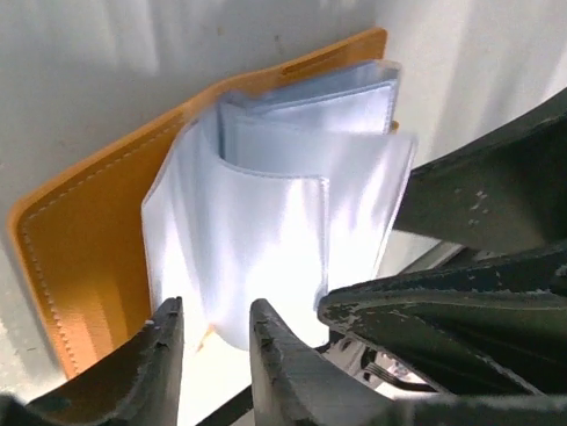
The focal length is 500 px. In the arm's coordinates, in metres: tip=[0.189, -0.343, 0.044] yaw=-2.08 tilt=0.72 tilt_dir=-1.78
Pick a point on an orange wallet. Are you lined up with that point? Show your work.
Orange wallet: at (86, 235)
Going straight down, the gripper lands at: (160, 262)
Error right in the image: about -0.020 m
Error up in the image: about 0.017 m
Image right, in the arm's axes = (cos(yaw), sin(yaw)) = (cos(-2.08), sin(-2.08)) = (-0.487, -0.873)
Image up, in the arm's axes = (-sin(yaw), cos(yaw)) = (0.873, -0.487)
Move = error right * image right + error up * image up = -0.020 * (-0.487, -0.873) + 0.017 * (0.873, -0.487) = (0.025, 0.009) m
Target = tip + move = (0.189, -0.343) + (0.025, 0.009) = (0.214, -0.334) m
Distance to move = sqrt(0.025^2 + 0.009^2) = 0.027 m
Lined up (within 0.02 m)? 0.027 >= 0.02, so no
